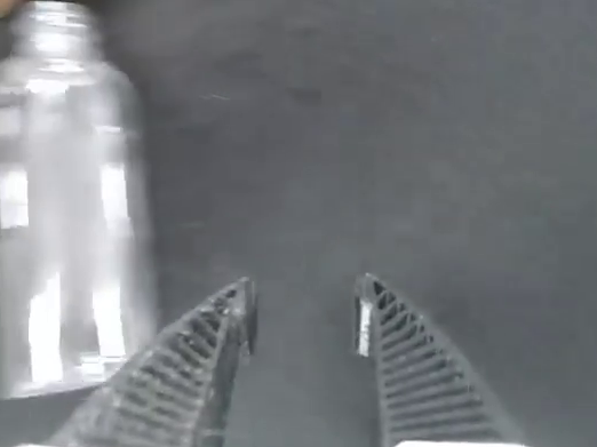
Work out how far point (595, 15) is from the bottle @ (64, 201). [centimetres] 21.4 centimetres
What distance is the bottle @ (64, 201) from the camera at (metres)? 0.171 metres
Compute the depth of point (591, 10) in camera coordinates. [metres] 0.209 metres
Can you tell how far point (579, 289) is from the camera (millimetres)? 194 millimetres
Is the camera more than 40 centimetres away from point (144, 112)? No
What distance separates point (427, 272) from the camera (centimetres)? 18.8 centimetres
